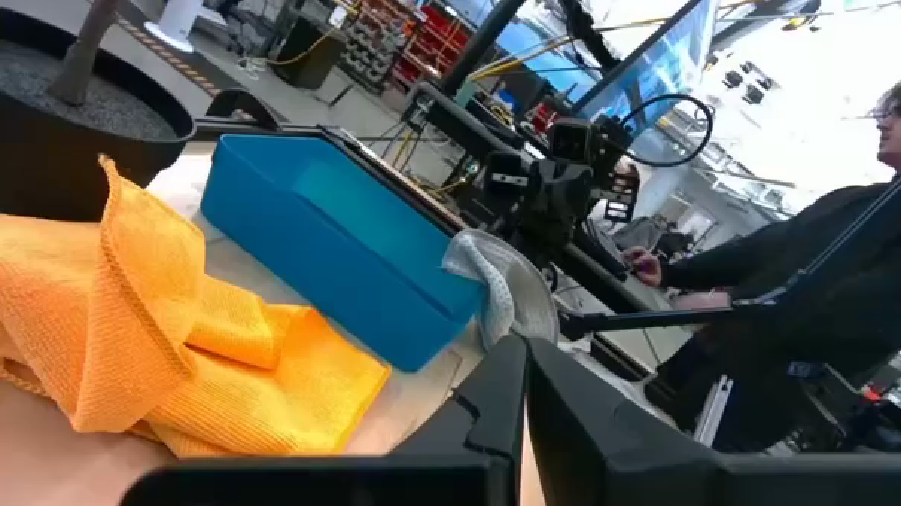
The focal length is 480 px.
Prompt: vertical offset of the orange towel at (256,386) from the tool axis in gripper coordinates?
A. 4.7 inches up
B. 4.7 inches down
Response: B.

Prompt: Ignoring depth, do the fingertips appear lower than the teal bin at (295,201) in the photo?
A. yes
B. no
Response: A.

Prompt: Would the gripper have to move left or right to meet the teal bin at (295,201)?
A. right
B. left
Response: B.

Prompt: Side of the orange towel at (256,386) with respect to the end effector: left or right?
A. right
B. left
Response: B.

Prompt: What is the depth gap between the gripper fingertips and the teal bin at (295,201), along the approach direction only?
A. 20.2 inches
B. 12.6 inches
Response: B.

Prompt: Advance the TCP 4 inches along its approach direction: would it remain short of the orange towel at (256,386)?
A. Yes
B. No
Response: A.

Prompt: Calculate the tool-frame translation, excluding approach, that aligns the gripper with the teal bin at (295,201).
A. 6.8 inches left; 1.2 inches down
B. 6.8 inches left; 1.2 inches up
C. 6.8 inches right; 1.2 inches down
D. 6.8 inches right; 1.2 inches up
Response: A.

